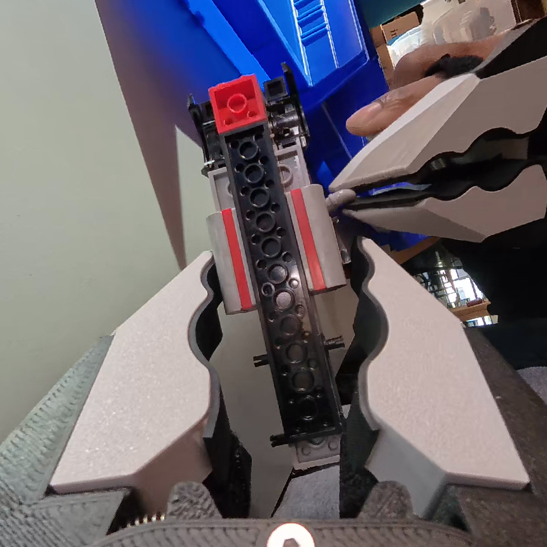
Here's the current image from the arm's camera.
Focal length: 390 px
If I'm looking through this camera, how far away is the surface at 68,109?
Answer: 164 mm or so.
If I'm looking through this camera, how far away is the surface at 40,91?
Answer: 155 mm or so.
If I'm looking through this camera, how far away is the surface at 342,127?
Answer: 573 mm or so.
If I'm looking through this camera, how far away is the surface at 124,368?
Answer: 83 mm or so.
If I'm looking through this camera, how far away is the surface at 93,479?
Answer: 62 mm or so.
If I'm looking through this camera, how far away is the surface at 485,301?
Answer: 4793 mm or so.
